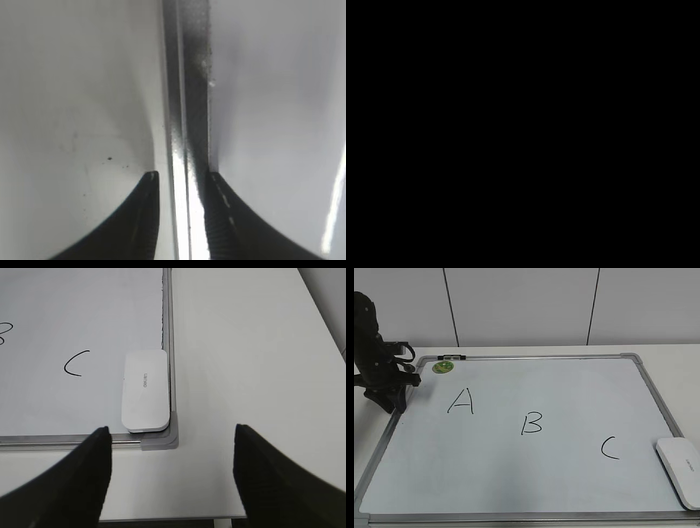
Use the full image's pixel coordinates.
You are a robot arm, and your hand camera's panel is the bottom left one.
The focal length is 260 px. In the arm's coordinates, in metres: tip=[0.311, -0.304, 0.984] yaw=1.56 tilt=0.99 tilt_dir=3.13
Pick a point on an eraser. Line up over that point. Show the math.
Eraser: at (145, 389)
Spot straight below the gripper: (167, 514)
Gap right in the picture ≈ -0.032 m
Gap up in the picture ≈ 0.157 m
Picture right, in the arm's axes = (cos(yaw), sin(yaw)) = (cos(1.56), sin(1.56)) = (0.011, 1.000)
Picture up, in the arm's axes = (-sin(yaw), cos(yaw)) = (-1.000, 0.011)
Move = gap right × picture right + gap up × picture up = -0.032 × (0.011, 1.000) + 0.157 × (-1.000, 0.011) = (-0.157, -0.030) m
New position = tip + move = (0.311, -0.304) + (-0.157, -0.030) = (0.154, -0.334) m
Distance to move = √((-0.157)² + (-0.030)²) = 0.160 m
Lined up before the move (within 0.02 m)? 0.160 ≥ 0.02, so no
